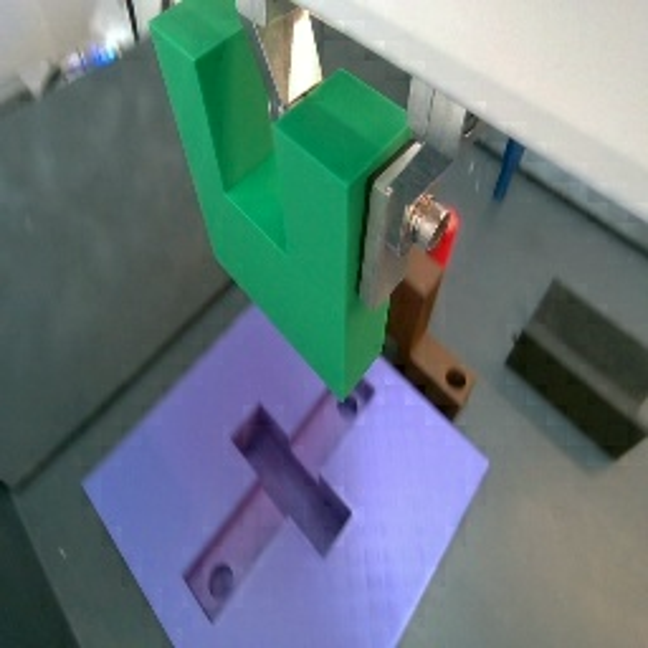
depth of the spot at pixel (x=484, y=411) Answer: About 15.6 inches.
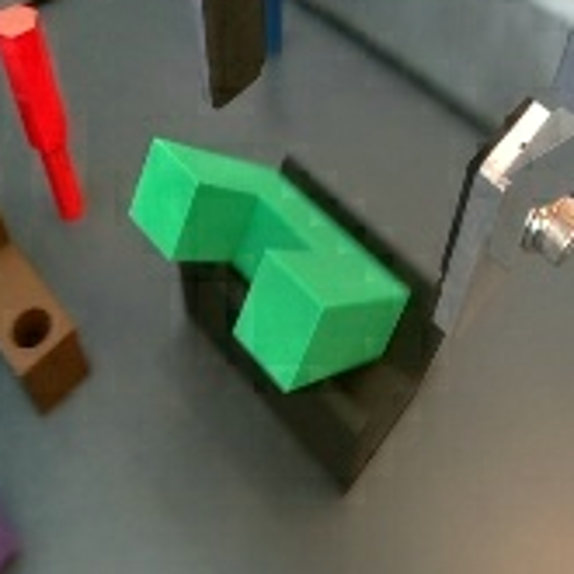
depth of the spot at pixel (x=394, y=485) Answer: About 10.5 inches.
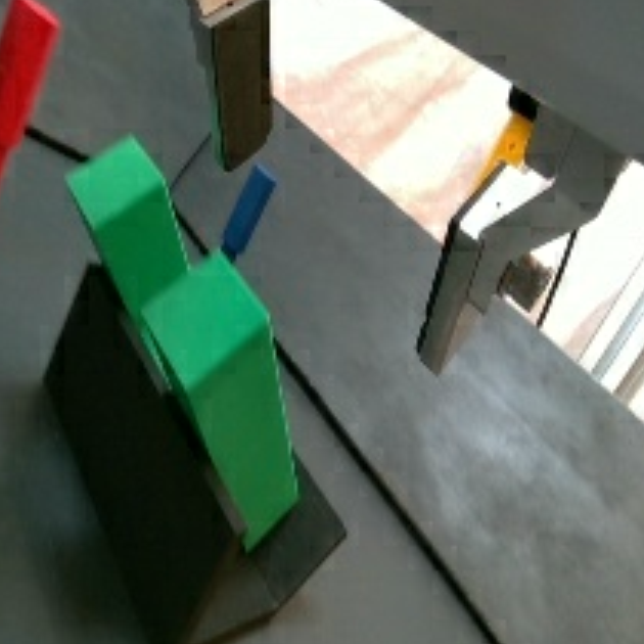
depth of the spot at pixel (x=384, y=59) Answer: About 26.3 inches.
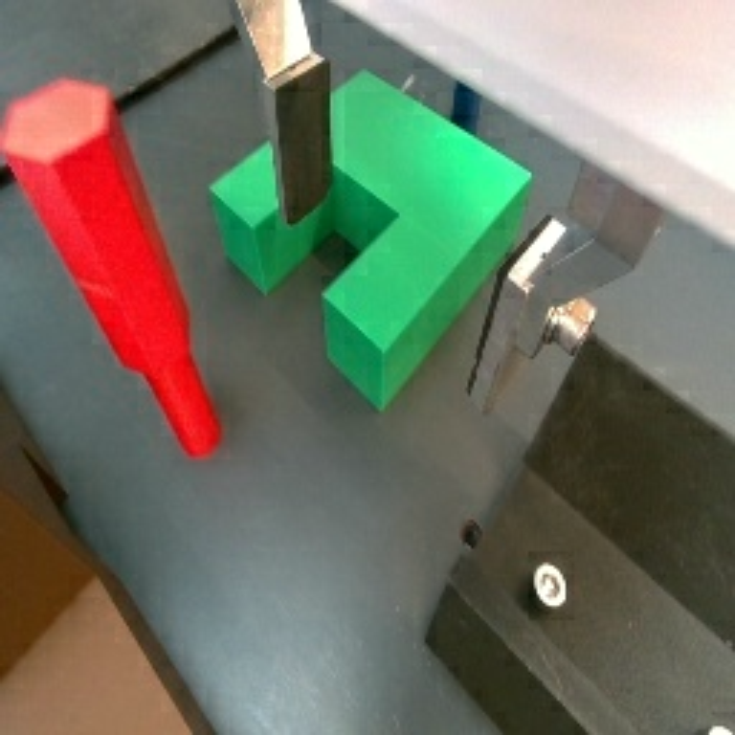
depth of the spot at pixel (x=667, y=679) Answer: About 5.1 inches.
